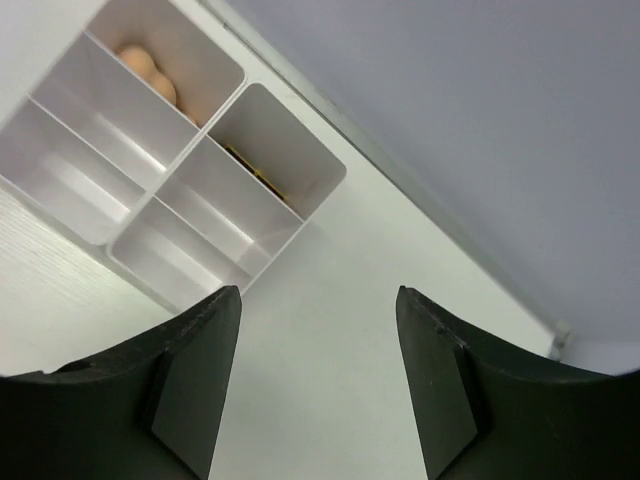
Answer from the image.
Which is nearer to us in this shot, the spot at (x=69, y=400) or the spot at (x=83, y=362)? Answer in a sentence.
Looking at the spot at (x=69, y=400) and the spot at (x=83, y=362), what sits nearer the lens is the spot at (x=69, y=400).
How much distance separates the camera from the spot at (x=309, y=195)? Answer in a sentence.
Measured from the camera, the spot at (x=309, y=195) is 32.0 cm away.
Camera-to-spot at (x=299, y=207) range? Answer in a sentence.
The distance between the lens and the spot at (x=299, y=207) is 32.8 cm.
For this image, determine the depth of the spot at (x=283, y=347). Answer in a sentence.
From the lens, the spot at (x=283, y=347) is about 38.5 cm away.
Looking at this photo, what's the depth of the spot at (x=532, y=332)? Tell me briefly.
The camera depth at the spot at (x=532, y=332) is 53.9 cm.
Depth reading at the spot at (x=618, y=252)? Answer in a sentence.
The photo places the spot at (x=618, y=252) at a depth of 41.8 cm.
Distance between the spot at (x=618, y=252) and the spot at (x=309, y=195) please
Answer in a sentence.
A straight line from the spot at (x=618, y=252) to the spot at (x=309, y=195) would be 34.8 cm long.
